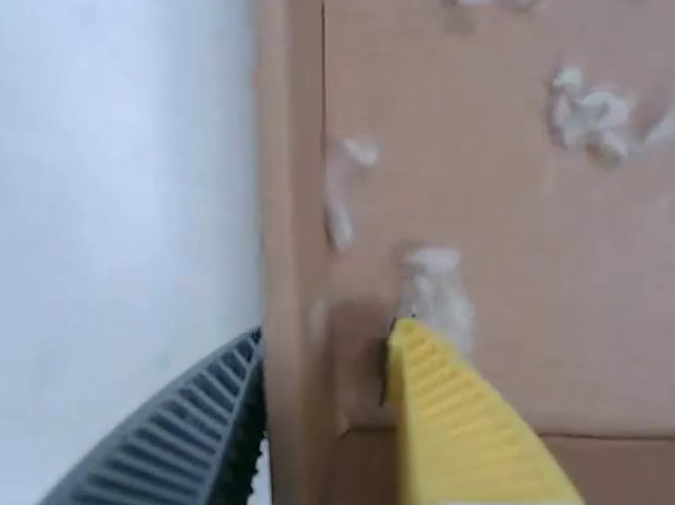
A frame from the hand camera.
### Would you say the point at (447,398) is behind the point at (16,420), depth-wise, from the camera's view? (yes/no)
no

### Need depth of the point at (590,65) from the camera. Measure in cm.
13.6 cm

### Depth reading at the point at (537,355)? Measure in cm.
14.5 cm

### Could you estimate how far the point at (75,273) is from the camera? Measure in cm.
14.3 cm

